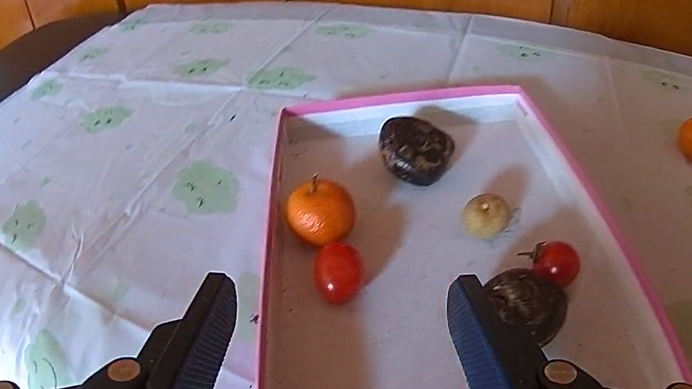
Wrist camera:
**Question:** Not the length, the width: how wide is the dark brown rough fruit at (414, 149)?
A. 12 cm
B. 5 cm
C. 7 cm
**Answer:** B.

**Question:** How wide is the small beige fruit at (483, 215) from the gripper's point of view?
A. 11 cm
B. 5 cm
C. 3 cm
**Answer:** C.

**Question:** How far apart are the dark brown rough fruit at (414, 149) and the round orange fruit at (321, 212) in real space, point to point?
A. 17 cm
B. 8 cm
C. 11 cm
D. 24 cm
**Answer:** B.

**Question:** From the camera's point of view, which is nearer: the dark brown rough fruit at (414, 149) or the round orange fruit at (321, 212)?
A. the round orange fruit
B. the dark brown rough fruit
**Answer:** A.

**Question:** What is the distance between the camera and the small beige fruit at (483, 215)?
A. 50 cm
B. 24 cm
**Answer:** B.

